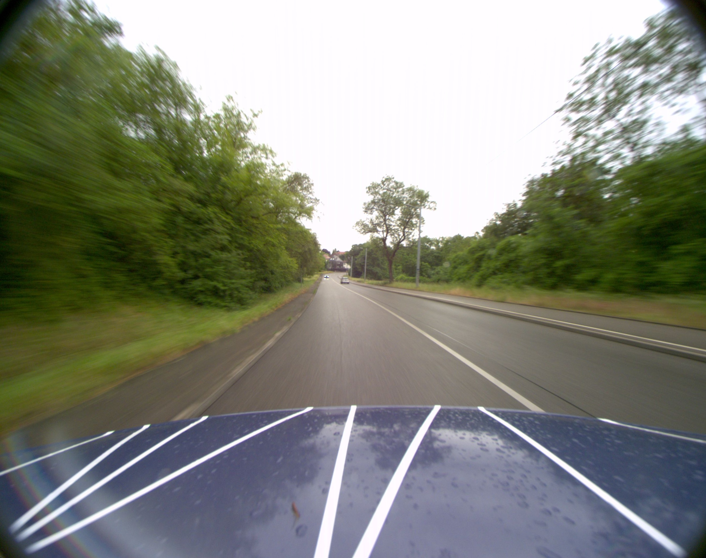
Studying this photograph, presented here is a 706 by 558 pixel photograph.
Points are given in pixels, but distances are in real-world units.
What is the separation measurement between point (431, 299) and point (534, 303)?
207 inches

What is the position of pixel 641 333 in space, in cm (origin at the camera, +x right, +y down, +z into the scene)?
(720, 129, 623)

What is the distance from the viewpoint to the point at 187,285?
10.3 metres

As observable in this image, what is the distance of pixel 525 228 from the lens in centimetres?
2120

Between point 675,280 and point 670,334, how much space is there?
437cm

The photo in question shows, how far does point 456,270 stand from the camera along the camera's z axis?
27.3 m

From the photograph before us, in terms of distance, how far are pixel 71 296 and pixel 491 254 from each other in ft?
73.6

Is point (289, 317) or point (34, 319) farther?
point (289, 317)

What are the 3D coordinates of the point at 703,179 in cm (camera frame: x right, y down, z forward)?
(1309, -382, 930)

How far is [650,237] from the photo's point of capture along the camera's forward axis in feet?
34.2

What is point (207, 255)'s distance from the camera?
453 inches

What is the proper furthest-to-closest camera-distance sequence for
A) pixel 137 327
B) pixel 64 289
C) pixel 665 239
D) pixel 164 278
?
1. pixel 665 239
2. pixel 164 278
3. pixel 137 327
4. pixel 64 289

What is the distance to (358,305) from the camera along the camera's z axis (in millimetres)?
14521

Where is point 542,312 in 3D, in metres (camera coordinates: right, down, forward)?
(7.25, 1.20, 9.56)

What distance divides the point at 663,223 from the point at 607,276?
2930 mm

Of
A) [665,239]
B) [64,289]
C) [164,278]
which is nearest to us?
[64,289]

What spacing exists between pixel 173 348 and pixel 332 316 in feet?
22.9

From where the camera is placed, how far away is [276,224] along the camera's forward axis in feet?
48.7

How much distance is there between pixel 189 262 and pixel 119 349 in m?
5.01

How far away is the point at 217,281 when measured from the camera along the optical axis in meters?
11.6

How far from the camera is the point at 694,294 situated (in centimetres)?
877

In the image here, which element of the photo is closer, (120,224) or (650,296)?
(120,224)

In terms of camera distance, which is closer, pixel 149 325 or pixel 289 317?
pixel 149 325
